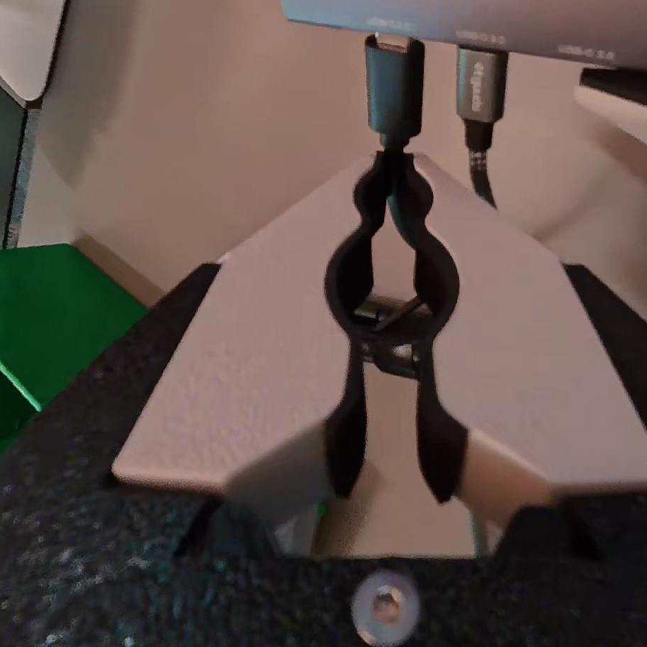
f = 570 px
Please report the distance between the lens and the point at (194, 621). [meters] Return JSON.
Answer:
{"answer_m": 0.057}
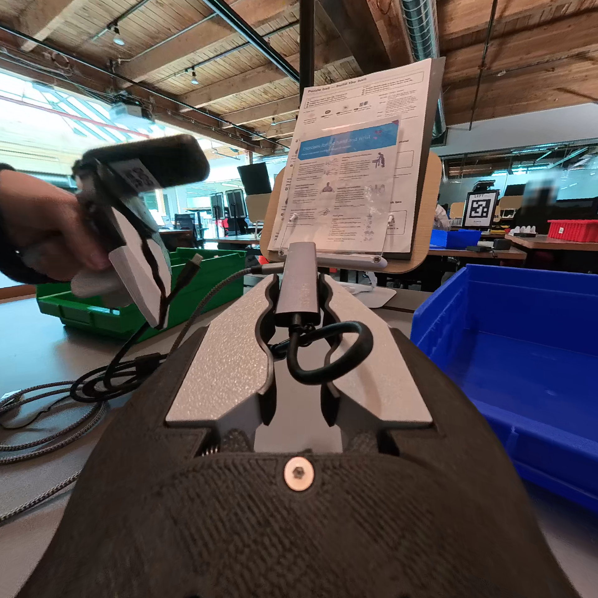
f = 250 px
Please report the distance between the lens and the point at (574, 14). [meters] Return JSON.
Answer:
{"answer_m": 3.328}
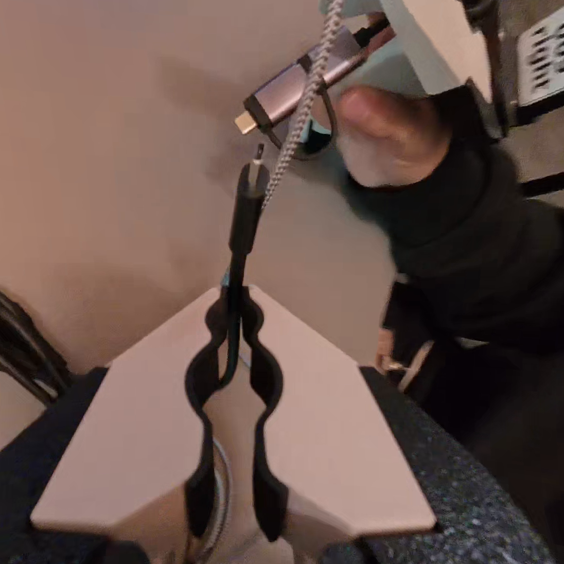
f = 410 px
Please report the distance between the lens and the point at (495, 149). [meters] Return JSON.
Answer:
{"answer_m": 0.326}
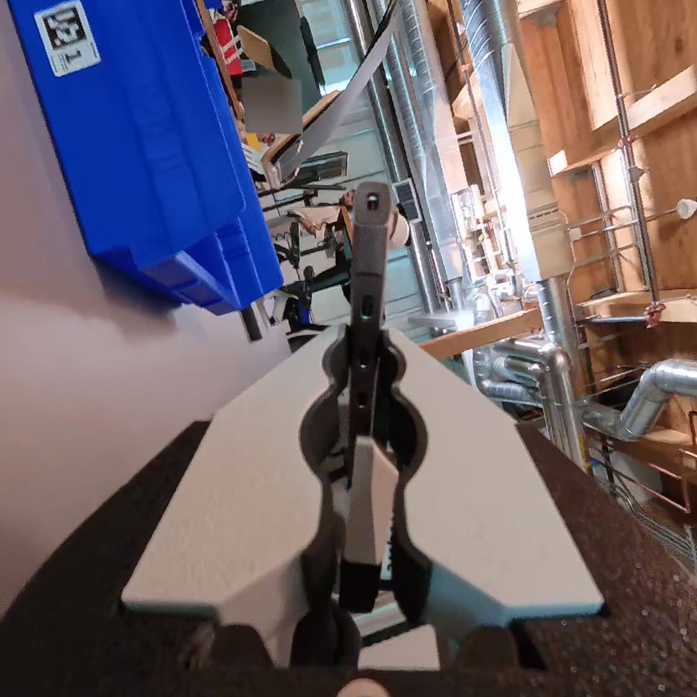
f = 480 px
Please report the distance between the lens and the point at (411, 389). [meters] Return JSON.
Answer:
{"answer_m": 0.105}
